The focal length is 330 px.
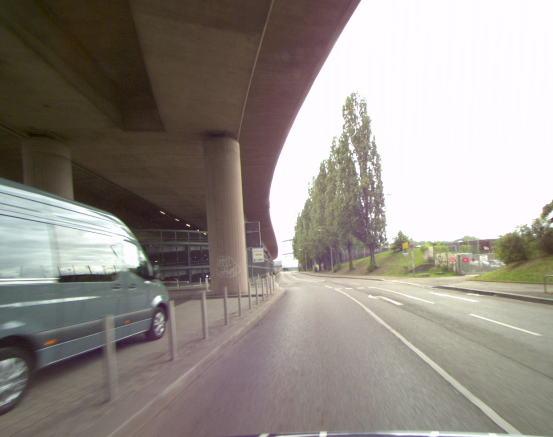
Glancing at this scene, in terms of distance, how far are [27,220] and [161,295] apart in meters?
3.62

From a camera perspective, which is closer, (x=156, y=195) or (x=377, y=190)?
(x=156, y=195)

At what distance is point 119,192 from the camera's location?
4201cm

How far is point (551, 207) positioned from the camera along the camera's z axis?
15.4 meters

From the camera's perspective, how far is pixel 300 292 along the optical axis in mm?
20526

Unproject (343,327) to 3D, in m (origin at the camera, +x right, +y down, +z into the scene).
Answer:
(1.86, 2.95, 8.46)

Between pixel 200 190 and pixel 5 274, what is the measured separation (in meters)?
28.1

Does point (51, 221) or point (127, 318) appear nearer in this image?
point (51, 221)

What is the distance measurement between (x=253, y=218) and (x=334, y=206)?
15.6 m

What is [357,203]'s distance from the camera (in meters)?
43.2

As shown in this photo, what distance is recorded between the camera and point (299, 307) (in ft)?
43.1

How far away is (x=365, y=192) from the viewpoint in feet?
148

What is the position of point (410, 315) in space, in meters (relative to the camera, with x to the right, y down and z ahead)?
(4.44, 3.14, 9.96)

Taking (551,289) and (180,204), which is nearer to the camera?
(551,289)

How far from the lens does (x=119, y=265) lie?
6257 mm

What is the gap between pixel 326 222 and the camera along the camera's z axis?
213 feet

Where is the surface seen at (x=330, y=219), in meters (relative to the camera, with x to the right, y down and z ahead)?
(9.81, 0.26, 56.68)

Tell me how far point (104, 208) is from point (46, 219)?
43.3m

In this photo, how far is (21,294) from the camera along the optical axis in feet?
13.7

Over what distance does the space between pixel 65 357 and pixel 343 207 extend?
42.2 meters

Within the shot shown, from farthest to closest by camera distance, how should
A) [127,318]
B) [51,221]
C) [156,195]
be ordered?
[156,195] → [127,318] → [51,221]

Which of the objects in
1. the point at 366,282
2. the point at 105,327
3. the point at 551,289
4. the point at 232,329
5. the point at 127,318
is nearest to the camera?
the point at 105,327

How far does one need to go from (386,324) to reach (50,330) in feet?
24.3
